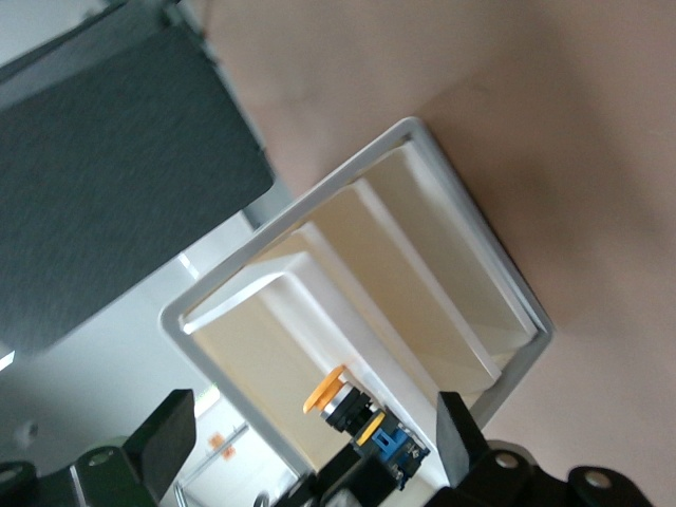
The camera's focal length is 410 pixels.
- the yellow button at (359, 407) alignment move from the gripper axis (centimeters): right: 2.2; down: 4.1
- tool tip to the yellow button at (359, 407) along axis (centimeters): 9.2
